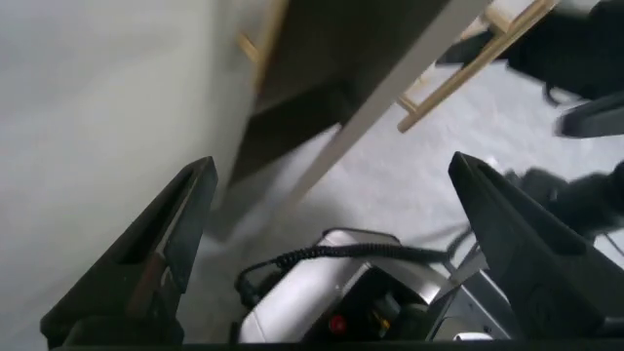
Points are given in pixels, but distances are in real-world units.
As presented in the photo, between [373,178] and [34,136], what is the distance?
847 millimetres

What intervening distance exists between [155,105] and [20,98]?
0.086 meters

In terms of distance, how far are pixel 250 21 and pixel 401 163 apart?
85.3 cm

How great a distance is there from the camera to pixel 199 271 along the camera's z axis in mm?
713

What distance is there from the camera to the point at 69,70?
0.160 meters

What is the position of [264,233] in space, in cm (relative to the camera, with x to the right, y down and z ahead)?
(-11.4, 13.8, 78.8)

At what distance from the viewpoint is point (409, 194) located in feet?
3.229

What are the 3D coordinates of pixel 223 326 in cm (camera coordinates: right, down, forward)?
(-18.9, 32.1, 68.5)

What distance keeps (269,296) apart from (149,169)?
0.273 meters

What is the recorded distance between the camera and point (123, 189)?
310mm

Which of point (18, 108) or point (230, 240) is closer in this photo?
point (18, 108)

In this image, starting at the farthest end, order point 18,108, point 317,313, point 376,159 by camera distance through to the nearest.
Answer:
point 376,159 → point 317,313 → point 18,108

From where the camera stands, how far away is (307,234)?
0.823m

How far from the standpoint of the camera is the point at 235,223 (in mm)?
771

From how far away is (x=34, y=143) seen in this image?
0.603ft

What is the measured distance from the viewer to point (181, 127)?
11.43 inches

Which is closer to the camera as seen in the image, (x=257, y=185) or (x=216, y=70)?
(x=216, y=70)

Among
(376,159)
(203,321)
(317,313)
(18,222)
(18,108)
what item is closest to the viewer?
(18,108)

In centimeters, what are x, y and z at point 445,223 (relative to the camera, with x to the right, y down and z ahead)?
(42.2, 14.5, 99.8)

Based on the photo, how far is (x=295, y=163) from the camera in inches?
34.38

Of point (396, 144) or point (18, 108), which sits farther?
point (396, 144)

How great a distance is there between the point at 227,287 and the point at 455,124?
3.167 feet

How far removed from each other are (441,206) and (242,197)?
0.631 meters
